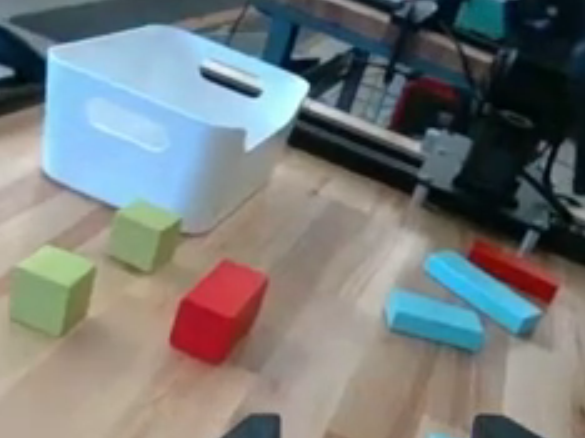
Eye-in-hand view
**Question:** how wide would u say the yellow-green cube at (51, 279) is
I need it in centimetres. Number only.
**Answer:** 3.7

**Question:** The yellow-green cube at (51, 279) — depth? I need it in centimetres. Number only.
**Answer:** 38.0

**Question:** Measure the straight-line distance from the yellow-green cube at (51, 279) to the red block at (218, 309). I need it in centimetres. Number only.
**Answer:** 8.1

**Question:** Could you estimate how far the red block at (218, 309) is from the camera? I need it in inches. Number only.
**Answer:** 15.9

